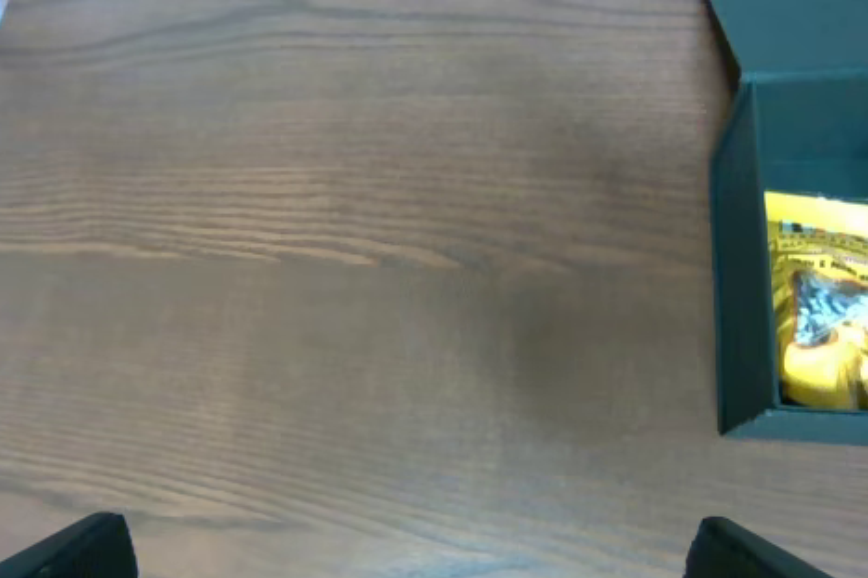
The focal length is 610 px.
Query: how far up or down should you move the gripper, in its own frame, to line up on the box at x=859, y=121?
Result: Up by 32 millimetres.
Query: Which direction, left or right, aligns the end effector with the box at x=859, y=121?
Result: Right.
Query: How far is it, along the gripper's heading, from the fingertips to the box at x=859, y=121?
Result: Roughly 287 millimetres.
